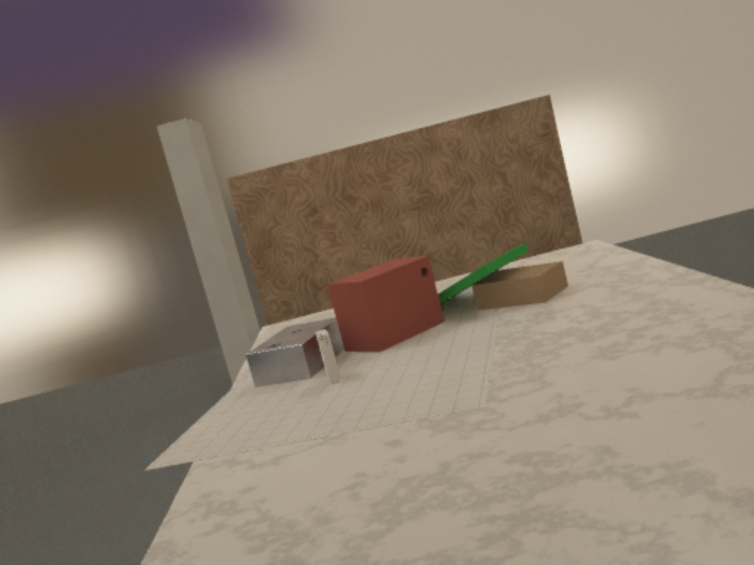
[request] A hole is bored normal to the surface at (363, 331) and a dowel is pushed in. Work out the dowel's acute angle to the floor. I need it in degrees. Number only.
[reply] 0
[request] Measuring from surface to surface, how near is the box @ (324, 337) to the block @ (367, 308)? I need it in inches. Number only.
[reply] 3
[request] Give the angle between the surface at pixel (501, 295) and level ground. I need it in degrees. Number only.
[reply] 90
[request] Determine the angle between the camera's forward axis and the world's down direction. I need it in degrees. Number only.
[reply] 81
